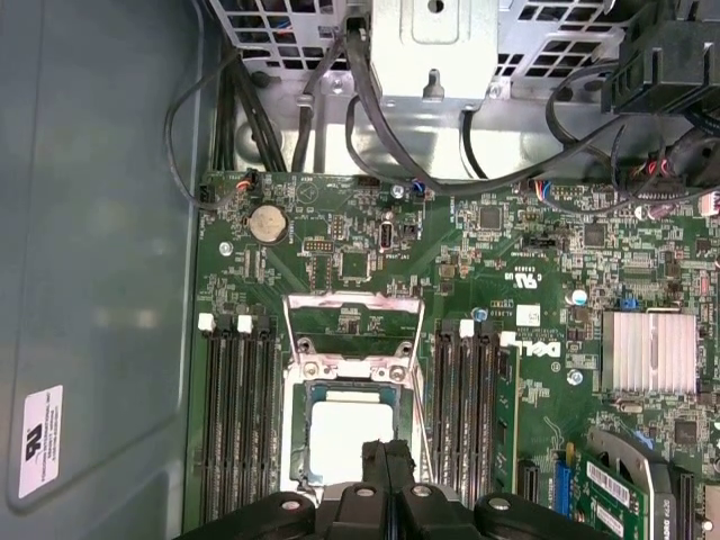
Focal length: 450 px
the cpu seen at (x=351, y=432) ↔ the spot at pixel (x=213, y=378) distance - 80 mm.
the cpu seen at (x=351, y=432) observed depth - 234 mm.
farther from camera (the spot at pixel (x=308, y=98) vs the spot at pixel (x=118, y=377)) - The spot at pixel (x=308, y=98).
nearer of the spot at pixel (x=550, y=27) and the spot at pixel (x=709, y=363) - The spot at pixel (x=550, y=27).
